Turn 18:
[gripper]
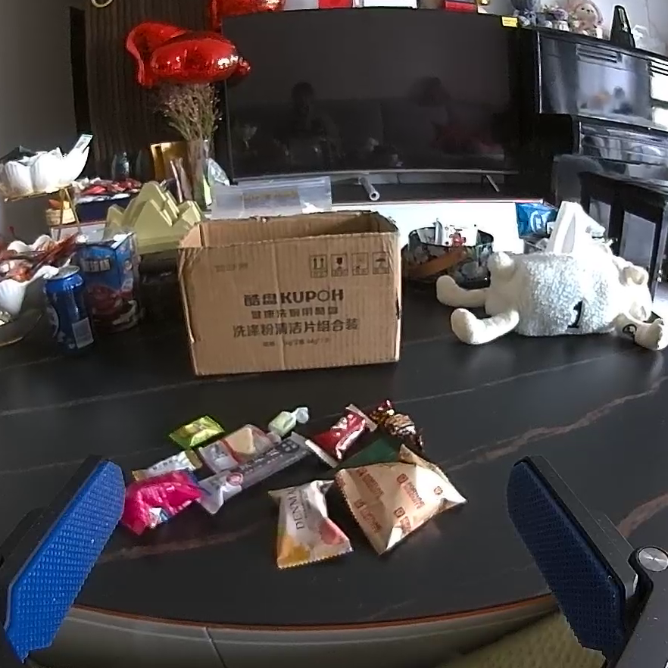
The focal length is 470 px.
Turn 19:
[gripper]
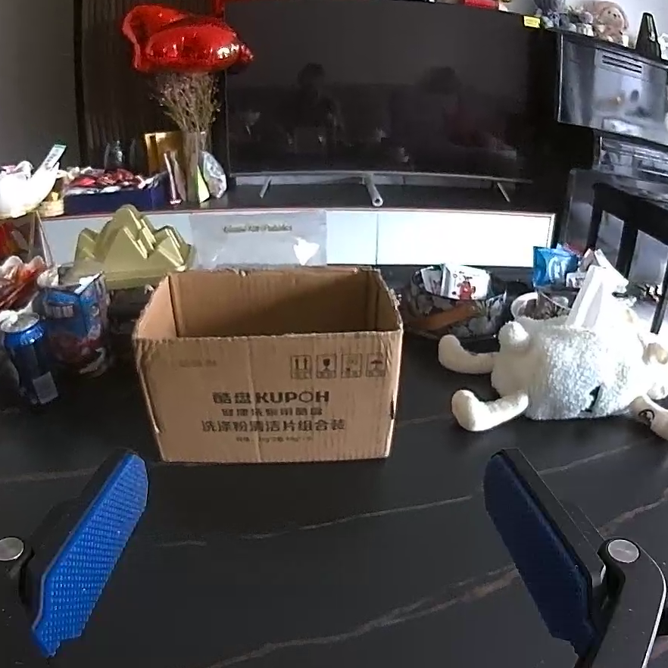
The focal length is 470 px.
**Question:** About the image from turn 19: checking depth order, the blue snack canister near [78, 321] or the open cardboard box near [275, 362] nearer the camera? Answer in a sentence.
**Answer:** Of the blue snack canister near [78, 321] and the open cardboard box near [275, 362], the camera is closer to the open cardboard box.

